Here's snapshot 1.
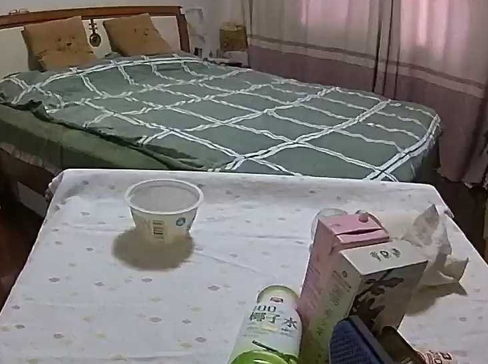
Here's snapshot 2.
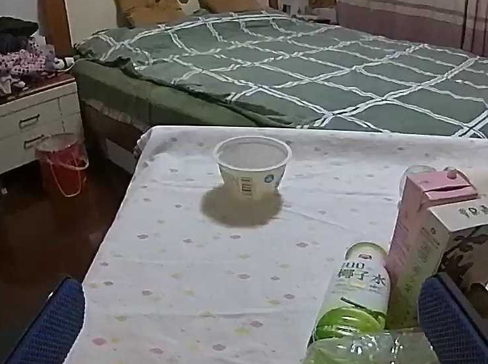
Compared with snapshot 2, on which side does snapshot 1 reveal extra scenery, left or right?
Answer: right
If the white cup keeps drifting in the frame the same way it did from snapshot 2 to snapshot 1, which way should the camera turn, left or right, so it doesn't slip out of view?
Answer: left
